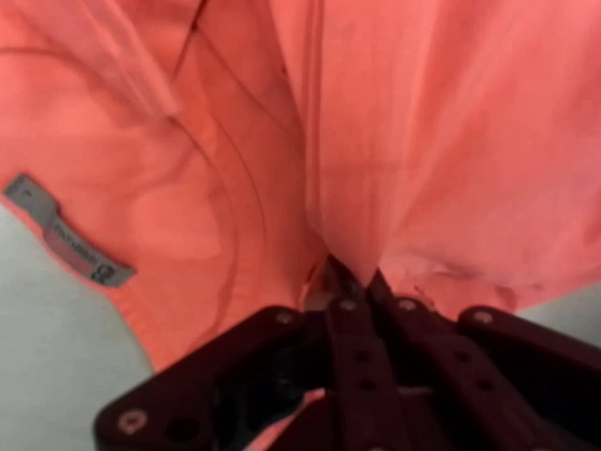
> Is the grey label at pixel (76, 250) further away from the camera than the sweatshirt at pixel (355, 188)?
yes
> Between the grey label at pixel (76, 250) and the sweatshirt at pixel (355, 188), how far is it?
approximately 123mm
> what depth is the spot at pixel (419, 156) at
approximately 166mm
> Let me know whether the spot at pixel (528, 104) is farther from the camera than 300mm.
no
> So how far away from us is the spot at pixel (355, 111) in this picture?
approximately 151mm
